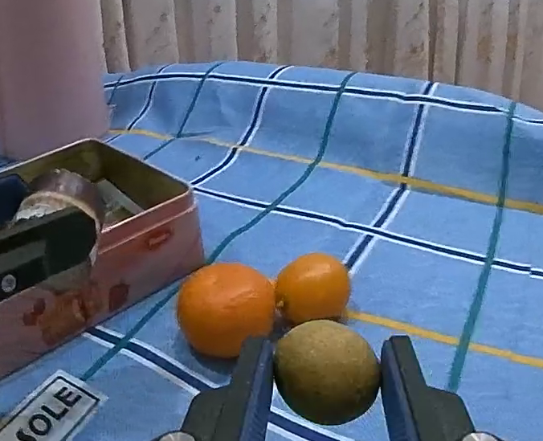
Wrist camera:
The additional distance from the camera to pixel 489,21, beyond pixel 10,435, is 1.309 m.
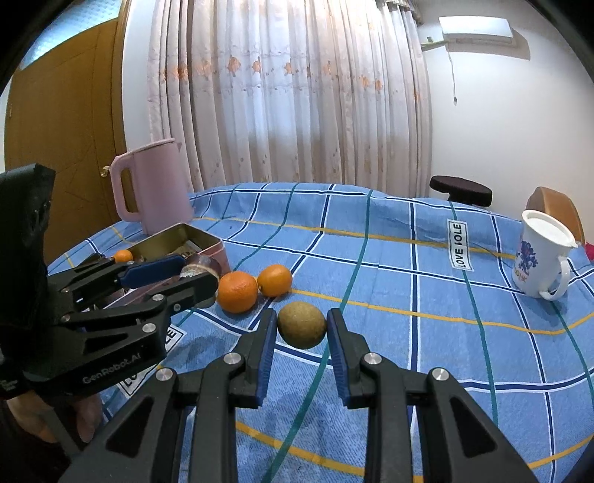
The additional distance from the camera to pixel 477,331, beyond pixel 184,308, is 0.044 m.
